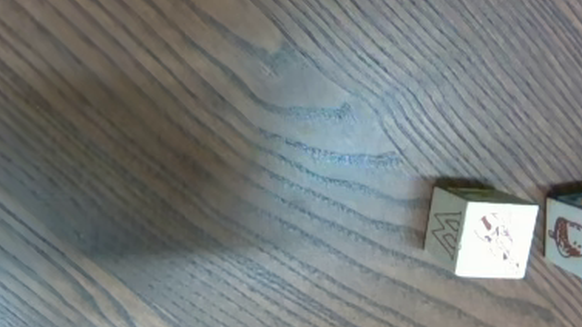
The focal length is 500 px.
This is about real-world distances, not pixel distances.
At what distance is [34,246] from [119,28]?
0.097 metres

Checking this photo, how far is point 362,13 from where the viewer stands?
212 mm

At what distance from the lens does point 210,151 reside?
208mm

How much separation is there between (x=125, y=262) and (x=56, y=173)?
0.156 feet

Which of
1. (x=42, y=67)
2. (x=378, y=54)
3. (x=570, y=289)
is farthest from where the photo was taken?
(x=570, y=289)

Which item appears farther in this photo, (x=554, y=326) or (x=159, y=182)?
(x=554, y=326)

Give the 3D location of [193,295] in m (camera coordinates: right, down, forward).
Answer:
(-0.043, 0.059, 0.217)

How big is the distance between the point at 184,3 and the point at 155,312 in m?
0.131

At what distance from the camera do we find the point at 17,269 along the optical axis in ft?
0.653

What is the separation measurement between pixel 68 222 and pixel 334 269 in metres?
0.118

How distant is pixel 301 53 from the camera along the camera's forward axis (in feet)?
0.687

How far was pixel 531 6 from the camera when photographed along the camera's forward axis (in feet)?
0.742

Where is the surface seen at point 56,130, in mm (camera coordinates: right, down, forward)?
(-95, -14, 194)

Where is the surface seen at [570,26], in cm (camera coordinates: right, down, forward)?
(11.9, -5.8, 23.1)

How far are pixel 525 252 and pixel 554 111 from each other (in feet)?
0.225

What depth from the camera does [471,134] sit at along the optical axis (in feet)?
0.756

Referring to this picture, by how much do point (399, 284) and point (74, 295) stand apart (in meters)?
0.146

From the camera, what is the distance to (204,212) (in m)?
0.212

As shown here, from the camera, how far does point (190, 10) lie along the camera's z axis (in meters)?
0.197

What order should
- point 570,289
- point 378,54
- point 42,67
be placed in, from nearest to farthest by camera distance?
point 42,67 → point 378,54 → point 570,289

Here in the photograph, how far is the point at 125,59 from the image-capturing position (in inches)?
7.68

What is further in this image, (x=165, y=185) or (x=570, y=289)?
(x=570, y=289)

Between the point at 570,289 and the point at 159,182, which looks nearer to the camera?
the point at 159,182
